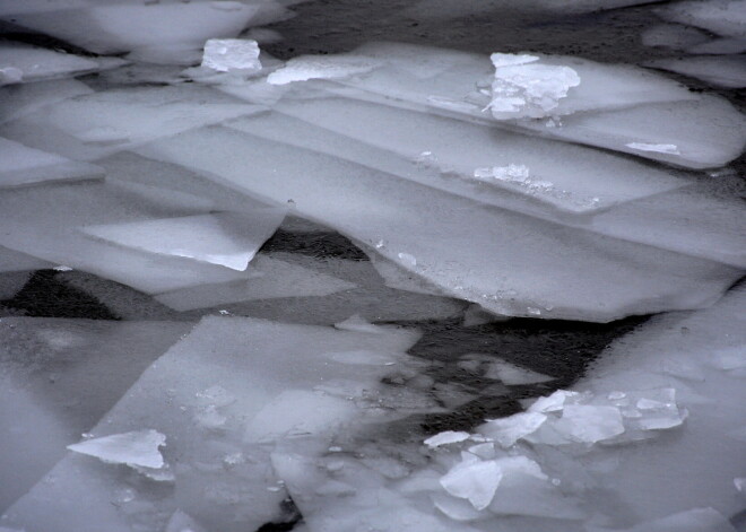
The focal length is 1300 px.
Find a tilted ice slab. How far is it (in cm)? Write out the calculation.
Position in the image: (454, 232)
Endpoints: (142, 150), (708, 304)
Apparent size = √((708 − 142)² + (304 − 150)²) = 587 px
Real size ≈ 142.0 cm
Distance = focal length × real size ÷ apparent size = 1300 × 142.0 ÷ 587 = 314.5 cm
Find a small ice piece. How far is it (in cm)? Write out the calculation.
Position in the image: (321, 68)
Endpoints: (267, 77), (380, 61)
Apparent size = √((380 − 267)² + (77 − 61)²) = 114 px
Real size ≈ 35.4 cm
Distance = focal length × real size ÷ apparent size = 1300 × 35.4 ÷ 114 = 403.7 cm
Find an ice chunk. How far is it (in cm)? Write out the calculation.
Position in the image: (198, 235)
Endpoints: (87, 233), (270, 235)
Apparent size = √((270 − 87)² + (235 − 233)²) = 183 px
Real size ≈ 44.4 cm
Distance = focal length × real size ÷ apparent size = 1300 × 44.4 ÷ 183 = 315.4 cm
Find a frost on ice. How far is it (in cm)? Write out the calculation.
Position in the image: (528, 86)
Endpoints: (492, 89), (579, 81)
Apparent size = √((579 − 492)² + (89 − 81)²) = 87 px
Real size ≈ 25.7 cm
Distance = focal length × real size ÷ apparent size = 1300 × 25.7 ÷ 87 = 384.0 cm
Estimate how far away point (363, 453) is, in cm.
257.0
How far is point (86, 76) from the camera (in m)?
4.001
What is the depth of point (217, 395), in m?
2.680
